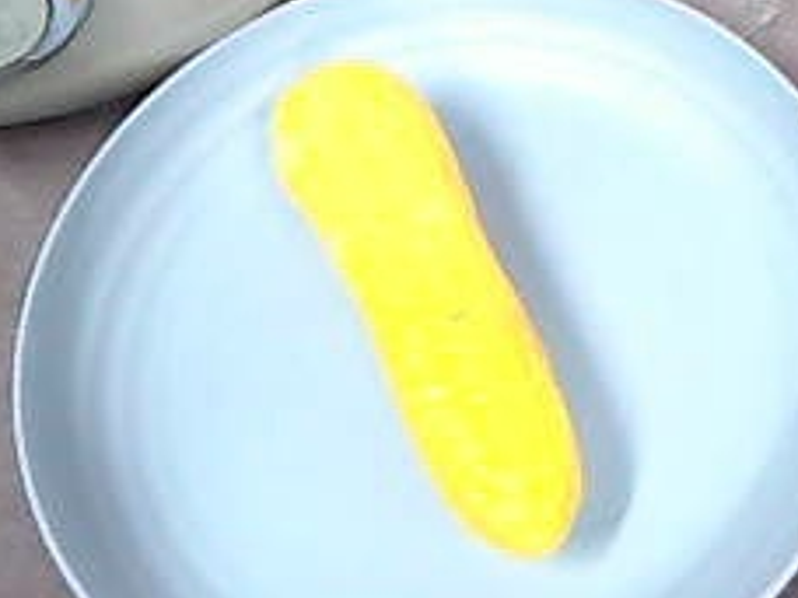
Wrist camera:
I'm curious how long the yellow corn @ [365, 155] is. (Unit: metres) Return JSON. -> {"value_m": 0.13}
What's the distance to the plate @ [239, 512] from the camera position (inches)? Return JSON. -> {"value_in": 14}
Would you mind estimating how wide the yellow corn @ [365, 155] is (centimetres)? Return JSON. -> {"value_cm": 3}
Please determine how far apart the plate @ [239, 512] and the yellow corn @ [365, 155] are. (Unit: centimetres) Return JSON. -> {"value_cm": 9}
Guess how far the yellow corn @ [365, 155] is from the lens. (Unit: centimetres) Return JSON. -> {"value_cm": 37}
